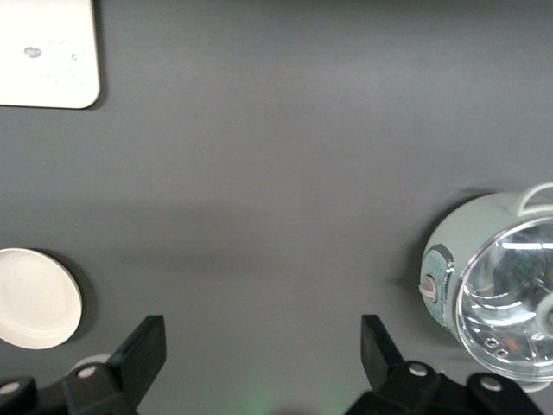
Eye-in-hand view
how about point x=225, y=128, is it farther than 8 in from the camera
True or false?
true

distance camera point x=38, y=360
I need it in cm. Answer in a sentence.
Measured from the camera, point x=38, y=360 is 65.6 cm away.

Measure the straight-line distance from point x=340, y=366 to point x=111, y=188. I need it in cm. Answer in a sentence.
distance from point x=340, y=366 to point x=111, y=188 is roughly 52.2 cm

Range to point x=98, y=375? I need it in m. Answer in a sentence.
The range from the camera to point x=98, y=375 is 0.106 m.

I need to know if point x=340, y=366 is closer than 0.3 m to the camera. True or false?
false

